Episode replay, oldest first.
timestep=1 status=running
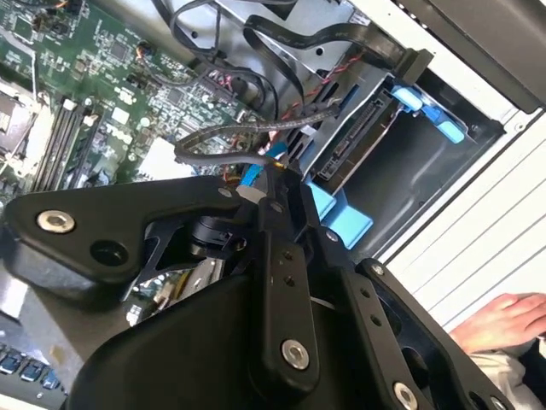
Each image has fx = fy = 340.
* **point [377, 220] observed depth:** 24.1 centimeters
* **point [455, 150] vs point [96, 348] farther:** point [455, 150]
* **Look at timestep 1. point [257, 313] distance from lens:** 7.5 centimeters
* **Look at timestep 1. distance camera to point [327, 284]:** 10.1 centimeters
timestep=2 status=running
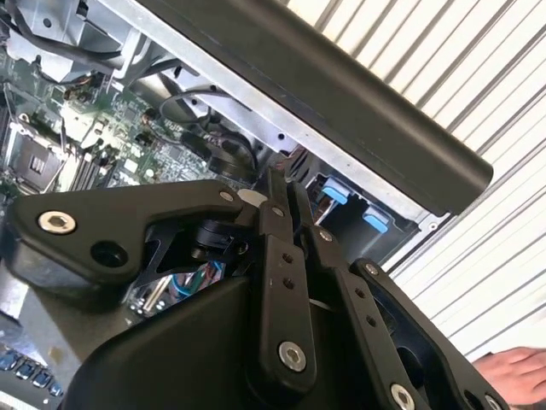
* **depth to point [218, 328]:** 7.2 centimeters
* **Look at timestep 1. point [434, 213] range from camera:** 19.9 centimeters
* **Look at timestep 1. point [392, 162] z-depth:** 26.5 centimeters
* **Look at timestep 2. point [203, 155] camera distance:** 35.2 centimeters
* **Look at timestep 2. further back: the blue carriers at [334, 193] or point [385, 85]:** the blue carriers at [334, 193]
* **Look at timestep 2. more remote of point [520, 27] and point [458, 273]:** point [458, 273]
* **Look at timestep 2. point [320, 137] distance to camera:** 18.1 centimeters
